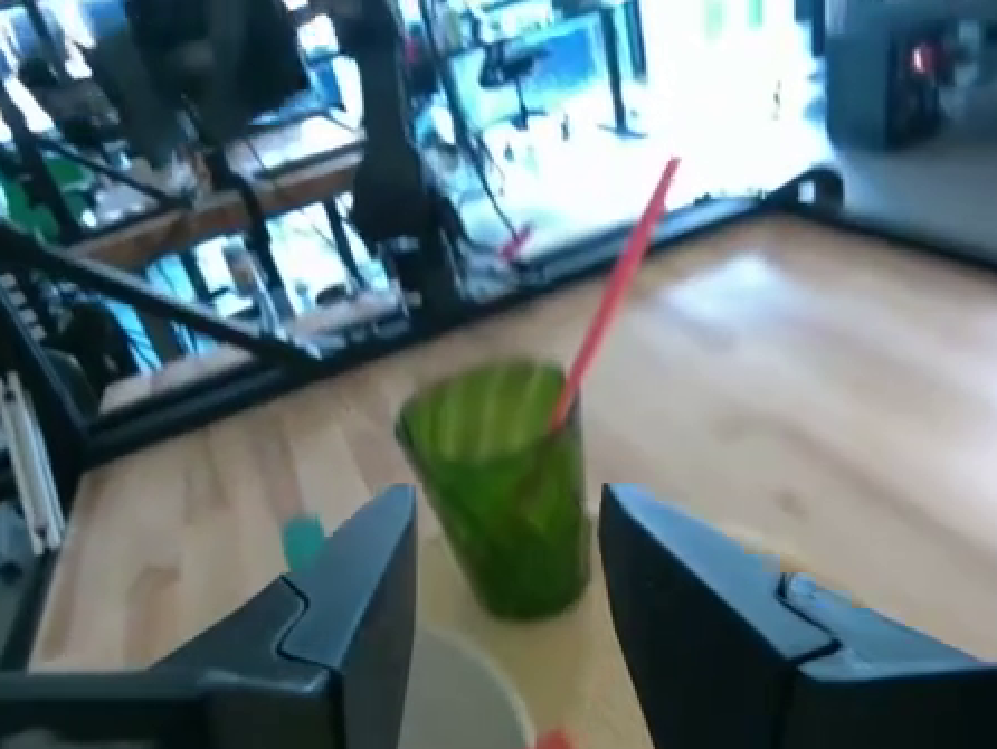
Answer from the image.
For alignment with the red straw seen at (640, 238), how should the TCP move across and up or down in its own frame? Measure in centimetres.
right: 4.8cm, up: 2.2cm

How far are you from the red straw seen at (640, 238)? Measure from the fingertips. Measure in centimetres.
14.9cm

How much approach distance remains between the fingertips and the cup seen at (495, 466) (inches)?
7.2in

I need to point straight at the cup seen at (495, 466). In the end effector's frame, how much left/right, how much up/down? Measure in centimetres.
right: 0.6cm, down: 8.0cm

